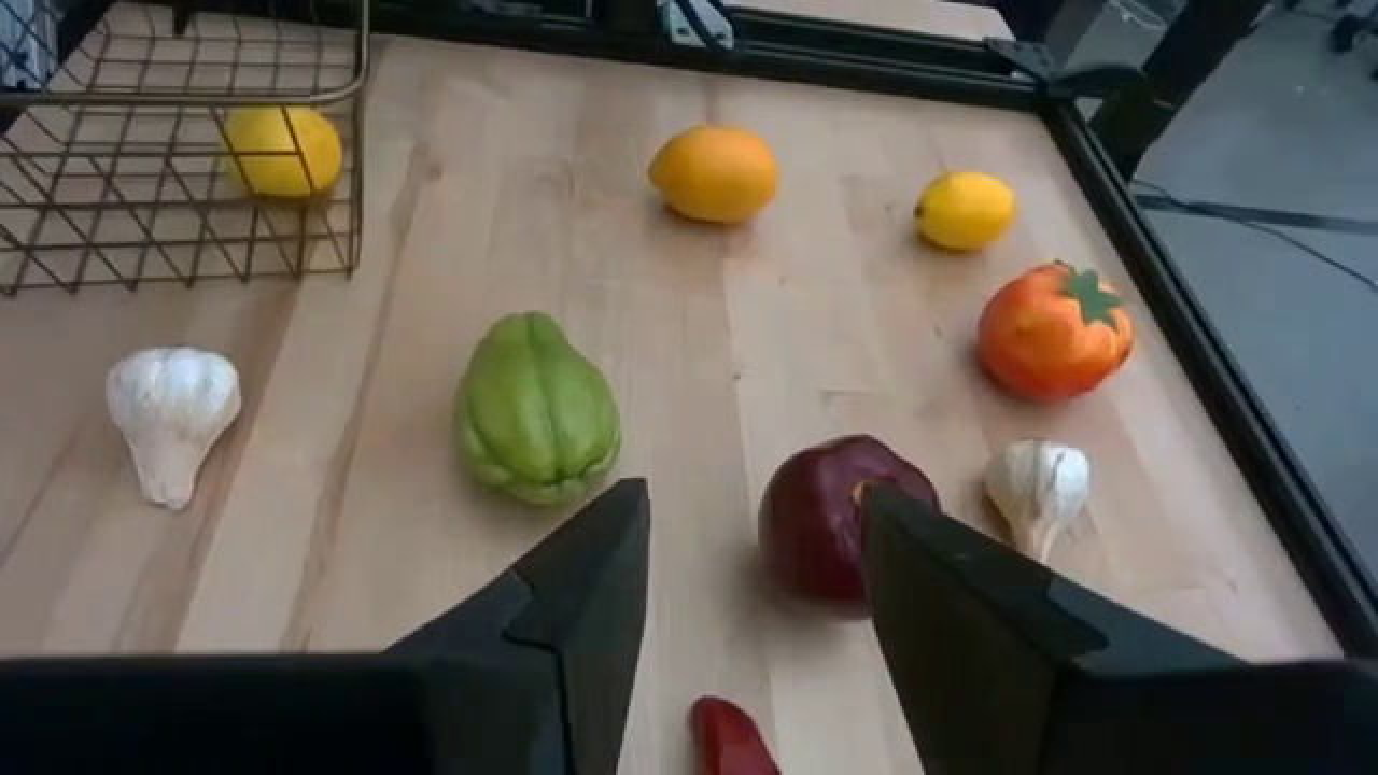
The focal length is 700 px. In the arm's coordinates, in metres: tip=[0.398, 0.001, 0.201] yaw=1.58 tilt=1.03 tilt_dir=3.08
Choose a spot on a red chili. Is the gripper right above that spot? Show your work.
Red chili: pixel (733, 739)
Where the gripper would land: (656, 764)
Gap right in the picture: about 0.027 m
Gap up in the picture: about 0.006 m
Picture right, in the arm's axes = (cos(yaw), sin(yaw)) = (cos(1.58), sin(1.58)) = (-0.009, 1.000)
Picture up, in the arm's axes = (-sin(yaw), cos(yaw)) = (-1.000, -0.009)
Move = gap right * picture right + gap up * picture up = 0.027 * (-0.009, 1.000) + 0.006 * (-1.000, -0.009) = (-0.006, 0.027) m
Target = tip + move = (0.398, 0.001) + (-0.006, 0.027) = (0.392, 0.028) m
Distance to move = sqrt((-0.006)^2 + 0.027^2) = 0.028 m
Lined up (within 0.02 m)? 0.028 >= 0.02, so no
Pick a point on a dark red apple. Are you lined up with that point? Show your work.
Dark red apple: pixel (830, 517)
Where the gripper would land: (656, 764)
Gap right in the picture: about 0.056 m
Gap up in the picture: about 0.071 m
Picture right, in the arm's axes = (cos(yaw), sin(yaw)) = (cos(1.58), sin(1.58)) = (-0.009, 1.000)
Picture up, in the arm's axes = (-sin(yaw), cos(yaw)) = (-1.000, -0.009)
Move = gap right * picture right + gap up * picture up = 0.056 * (-0.009, 1.000) + 0.071 * (-1.000, -0.009) = (-0.072, 0.055) m
Target = tip + move = (0.398, 0.001) + (-0.072, 0.055) = (0.326, 0.056) m
Distance to move = sqrt((-0.072)^2 + 0.055^2) = 0.091 m
Lined up (within 0.02 m)? 0.091 >= 0.02, so no
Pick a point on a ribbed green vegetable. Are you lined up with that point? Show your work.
Ribbed green vegetable: pixel (535, 405)
Where the gripper would land: (656, 764)
Gap right in the picture: about -0.061 m
Gap up in the picture: about 0.122 m
Picture right, in the arm's axes = (cos(yaw), sin(yaw)) = (cos(1.58), sin(1.58)) = (-0.009, 1.000)
Picture up, in the arm's axes = (-sin(yaw), cos(yaw)) = (-1.000, -0.009)
Move = gap right * picture right + gap up * picture up = -0.061 * (-0.009, 1.000) + 0.122 * (-1.000, -0.009) = (-0.121, -0.062) m
Target = tip + move = (0.398, 0.001) + (-0.121, -0.062) = (0.277, -0.061) m
Distance to move = sqrt((-0.121)^2 + (-0.062)^2) = 0.136 m
Lined up (within 0.02 m)? 0.136 >= 0.02, so no
